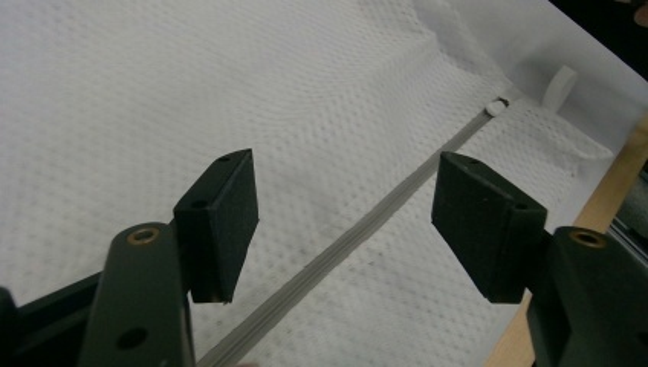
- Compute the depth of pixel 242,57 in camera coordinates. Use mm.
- 219 mm
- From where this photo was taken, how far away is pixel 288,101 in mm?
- 212 mm
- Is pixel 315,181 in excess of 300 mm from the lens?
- No
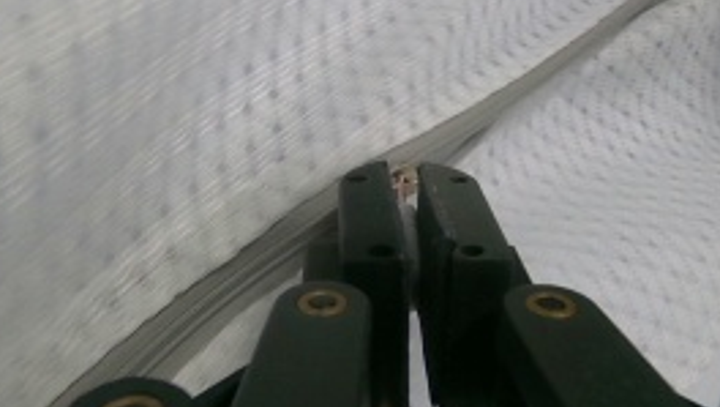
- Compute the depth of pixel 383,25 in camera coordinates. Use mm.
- 151 mm
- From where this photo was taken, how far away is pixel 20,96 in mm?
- 105 mm
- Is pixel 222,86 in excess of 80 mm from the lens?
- Yes
